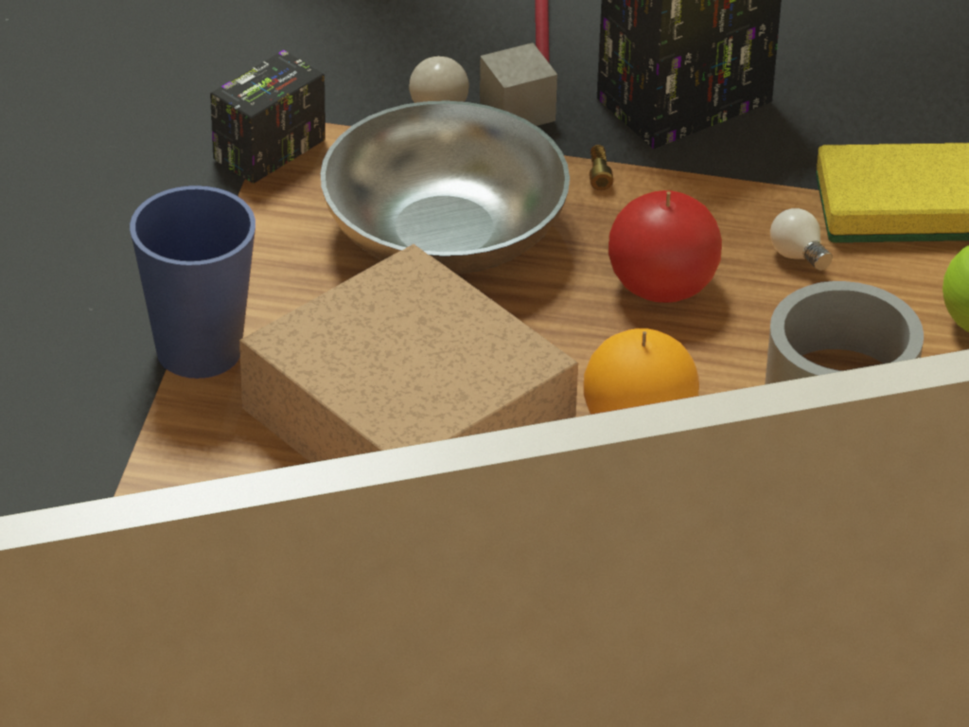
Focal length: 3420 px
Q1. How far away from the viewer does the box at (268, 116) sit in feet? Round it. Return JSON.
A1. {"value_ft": 7}

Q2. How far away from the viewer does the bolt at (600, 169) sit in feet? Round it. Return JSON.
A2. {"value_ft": 7}

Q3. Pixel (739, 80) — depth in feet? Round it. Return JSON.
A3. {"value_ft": 7}

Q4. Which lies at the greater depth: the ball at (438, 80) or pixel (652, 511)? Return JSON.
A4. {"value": "ball at (438, 80)"}

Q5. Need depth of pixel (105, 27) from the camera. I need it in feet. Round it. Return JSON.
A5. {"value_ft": 8}

